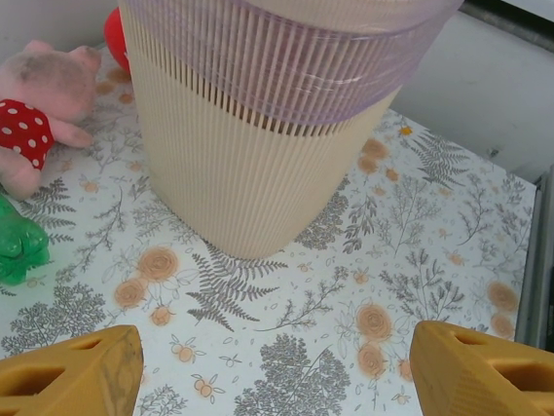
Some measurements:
<question>Work out how far the point at (x=326, y=392) is from the camera's viewpoint. [metres] Roughly is fine. Digits only.</question>
<answer>0.36</answer>
<question>Which is at a greater distance from the camera, the point at (x=78, y=227) or the point at (x=388, y=86)?</question>
<answer>point at (x=78, y=227)</answer>
<question>Tell me if the point at (x=389, y=85) is farther away than the point at (x=299, y=305).</question>
<answer>no</answer>
<question>Find the difference in distance from the camera, the point at (x=131, y=181) versus the point at (x=298, y=201). [metres] Roughly is fine. Digits only.</question>
<answer>0.11</answer>
<question>The point at (x=78, y=227) and the point at (x=299, y=305): distance (metres)? Roughly is fine. Digits only.</question>
<answer>0.25</answer>
<question>Based on this photo, what's the distance between the point at (x=326, y=392) and the point at (x=298, y=201) (metres)? Roughly is fine. Digits only.</question>
<answer>0.18</answer>
